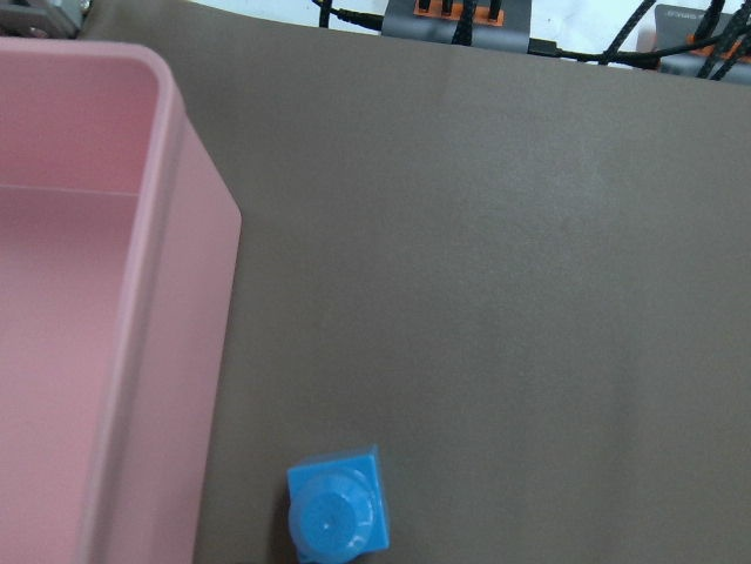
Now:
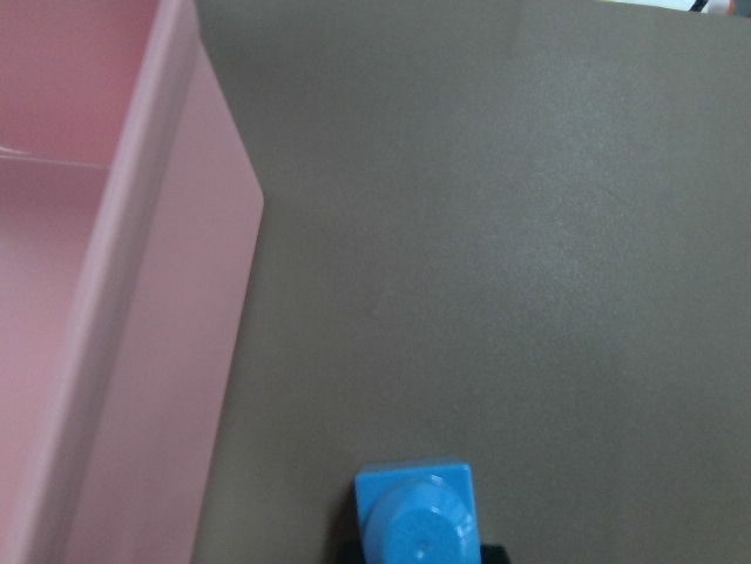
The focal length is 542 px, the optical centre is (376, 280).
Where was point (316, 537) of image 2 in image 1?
[268, 507]
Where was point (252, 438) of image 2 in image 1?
[217, 428]
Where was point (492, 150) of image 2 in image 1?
[421, 186]
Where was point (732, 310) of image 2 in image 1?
[611, 324]
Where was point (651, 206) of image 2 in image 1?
[551, 236]
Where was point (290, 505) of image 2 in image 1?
[247, 482]
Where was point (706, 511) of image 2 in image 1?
[580, 486]
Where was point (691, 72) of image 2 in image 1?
[592, 119]
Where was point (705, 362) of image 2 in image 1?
[586, 366]
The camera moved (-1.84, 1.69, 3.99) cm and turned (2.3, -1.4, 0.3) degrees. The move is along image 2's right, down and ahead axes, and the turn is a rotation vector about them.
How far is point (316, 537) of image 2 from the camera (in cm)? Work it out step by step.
Match in image 1: (268, 507)
Lens distortion: small
With the camera's turn undone = (268, 507) rotated by (-2.3, 1.4, -0.3) degrees = (281, 532)
Parallax in x = 281 − 316 = -35 px
Pixels from centre = 281 − 376 = -95 px
Depth = (focal length × move right − pixels from centre × move ahead) ÷ parallax = (542 × (-1.84) − (-95) × 3.99) ÷ (-35) = (-997.28 − (-379.05)) ÷ (-35) = -618.23 ÷ (-35) = 17.7 cm
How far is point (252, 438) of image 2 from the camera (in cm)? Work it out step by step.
Match in image 1: (217, 428)
Lens distortion: small
With the camera's turn undone = (217, 428) rotated by (-2.3, 1.4, -0.3) degrees = (230, 451)
Parallax in x = 230 − 252 = -22 px
Pixels from centre = 230 − 376 = -146 px
Depth = (focal length × move right − pixels from centre × move ahead) ÷ parallax = (542 × (-1.84) − (-146) × 3.99) ÷ (-22) = (-997.28 − (-582.54)) ÷ (-22) = -414.74 ÷ (-22) = 18.9 cm
